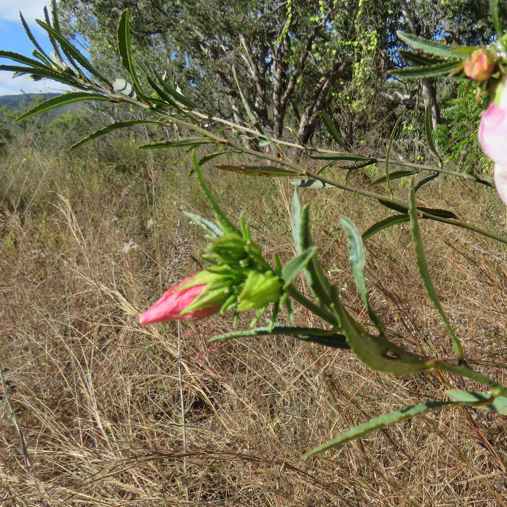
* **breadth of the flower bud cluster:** 2.7 centimeters
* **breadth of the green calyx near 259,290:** 1.3 centimeters
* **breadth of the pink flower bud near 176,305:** 1.3 centimeters
